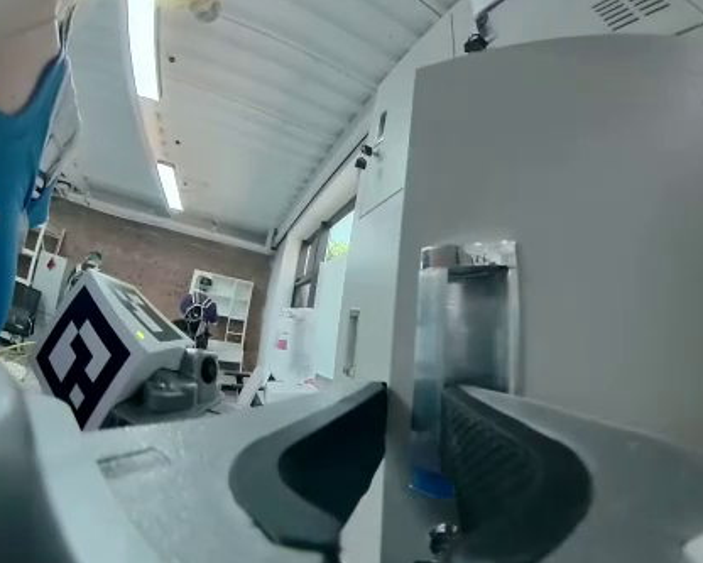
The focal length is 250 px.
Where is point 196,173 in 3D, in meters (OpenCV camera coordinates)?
(-1.993, -1.282, 2.956)

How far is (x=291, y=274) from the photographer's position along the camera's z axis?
13.145 feet

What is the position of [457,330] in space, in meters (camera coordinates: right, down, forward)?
(0.046, 0.023, 0.106)

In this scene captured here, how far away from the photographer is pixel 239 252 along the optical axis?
4.390m

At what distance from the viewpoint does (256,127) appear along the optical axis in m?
2.162

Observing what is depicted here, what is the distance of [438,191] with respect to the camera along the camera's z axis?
0.118 meters

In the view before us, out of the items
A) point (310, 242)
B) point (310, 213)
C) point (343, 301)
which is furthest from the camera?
point (310, 242)

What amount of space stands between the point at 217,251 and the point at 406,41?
4.107 metres

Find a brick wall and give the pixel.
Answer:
(108, 245)

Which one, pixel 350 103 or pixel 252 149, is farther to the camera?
pixel 252 149

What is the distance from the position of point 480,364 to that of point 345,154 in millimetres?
2374

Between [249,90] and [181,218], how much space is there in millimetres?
2984

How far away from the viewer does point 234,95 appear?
5.860ft

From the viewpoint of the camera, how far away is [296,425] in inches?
2.87

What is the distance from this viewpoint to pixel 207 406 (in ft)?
0.515

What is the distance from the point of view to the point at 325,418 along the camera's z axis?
0.079 m

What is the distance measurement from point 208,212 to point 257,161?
6.203 feet

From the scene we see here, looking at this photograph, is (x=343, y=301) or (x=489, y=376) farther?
(x=343, y=301)
